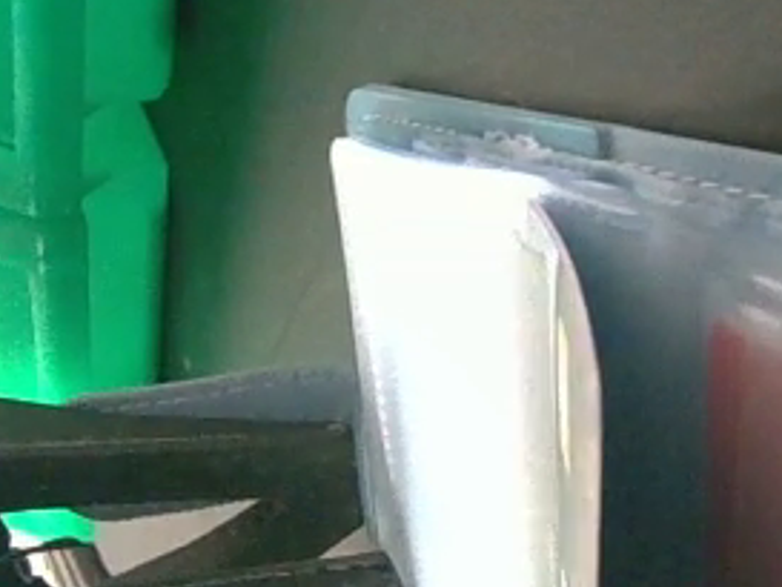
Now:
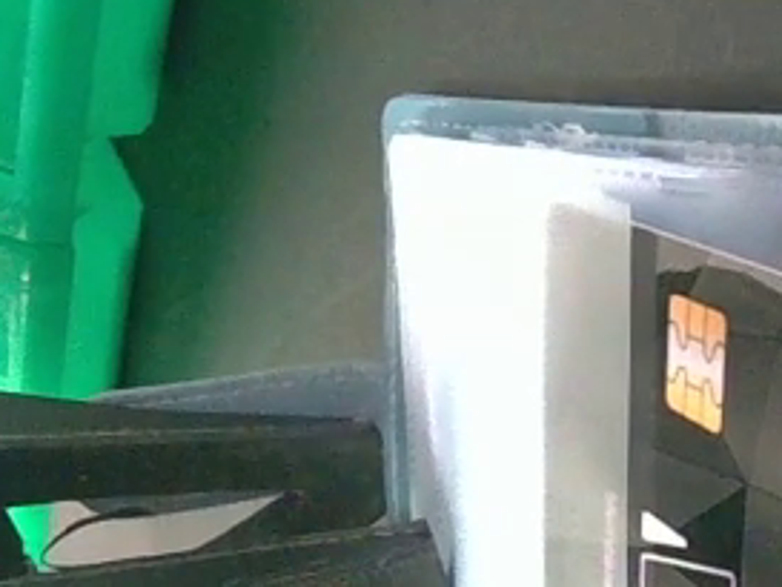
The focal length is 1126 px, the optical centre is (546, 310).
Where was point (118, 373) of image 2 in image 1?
[159, 336]
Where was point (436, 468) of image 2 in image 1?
[395, 494]
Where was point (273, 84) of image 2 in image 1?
[266, 54]
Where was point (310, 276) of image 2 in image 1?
[307, 259]
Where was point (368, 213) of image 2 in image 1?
hidden
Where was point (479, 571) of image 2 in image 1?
out of view
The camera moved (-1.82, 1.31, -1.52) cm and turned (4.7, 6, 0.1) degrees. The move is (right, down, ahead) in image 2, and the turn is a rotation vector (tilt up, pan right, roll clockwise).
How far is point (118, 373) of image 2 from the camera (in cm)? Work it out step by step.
Match in image 1: (159, 336)
Lens distortion: small
With the camera's turn undone = (159, 336) rotated by (-4.7, -6, -0.1) degrees = (19, 433)
Disparity in x = 19 - 118 = -99 px
Pixels from centre = 19 - 546 = -527 px
Depth = (focal length × move right - pixels from centre × move ahead) / disparity = (1126 × (-1.82) - (-527) × (-1.52)) / (-99) = (-2049.32 - 801.04) / (-99) = -2850.36 / (-99) = 28.8 cm
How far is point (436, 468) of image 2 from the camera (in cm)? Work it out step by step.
Match in image 1: (395, 494)
Lens distortion: small
With the camera's turn undone = (395, 494) rotated by (-4.7, -6, -0.1) degrees = (269, 596)
Disparity in x = 269 - 436 = -167 px
Pixels from centre = 269 - 546 = -277 px
Depth = (focal length × move right - pixels from centre × move ahead) / disparity = (1126 × (-1.82) - (-277) × (-1.52)) / (-167) = (-2049.32 - 421.04) / (-167) = -2470.36 / (-167) = 14.8 cm
